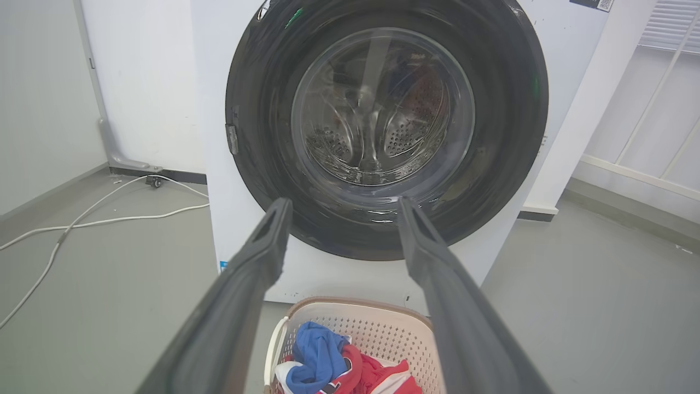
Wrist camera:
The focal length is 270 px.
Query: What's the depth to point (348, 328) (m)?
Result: Around 0.566 m.
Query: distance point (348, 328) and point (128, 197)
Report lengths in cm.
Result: Around 101.8 cm.
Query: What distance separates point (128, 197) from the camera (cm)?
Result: Around 103.4 cm.
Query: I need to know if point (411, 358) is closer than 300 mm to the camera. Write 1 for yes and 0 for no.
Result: 0
